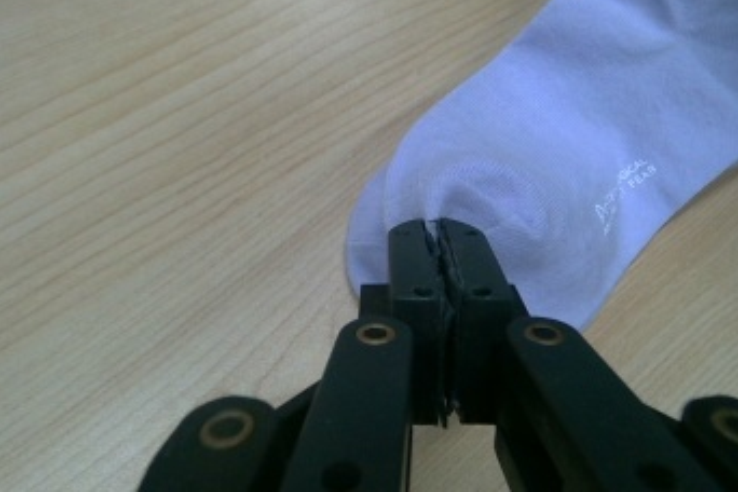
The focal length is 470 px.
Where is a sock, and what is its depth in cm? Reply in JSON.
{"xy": [661, 67], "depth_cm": 17.4}
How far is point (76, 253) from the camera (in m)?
0.147
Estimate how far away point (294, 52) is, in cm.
18.4
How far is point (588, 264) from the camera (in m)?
0.140
